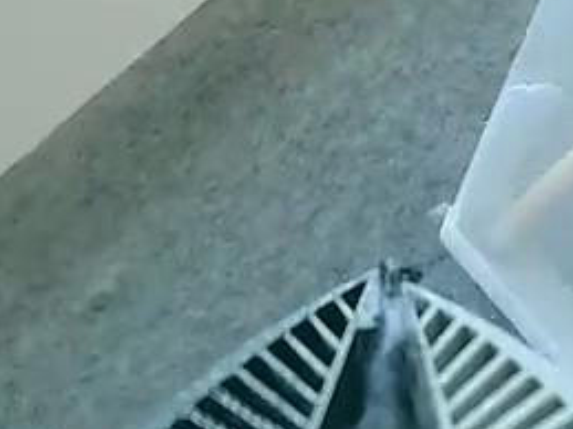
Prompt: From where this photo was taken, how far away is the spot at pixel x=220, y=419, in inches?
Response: 4.3 in

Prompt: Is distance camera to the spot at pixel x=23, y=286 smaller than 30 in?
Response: Yes

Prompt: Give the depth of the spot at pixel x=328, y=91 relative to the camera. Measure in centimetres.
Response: 43.6 cm

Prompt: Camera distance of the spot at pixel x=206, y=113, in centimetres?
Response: 46.6 cm

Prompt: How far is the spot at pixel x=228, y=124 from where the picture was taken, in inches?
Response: 17.8 in

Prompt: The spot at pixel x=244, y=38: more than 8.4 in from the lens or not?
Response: Yes

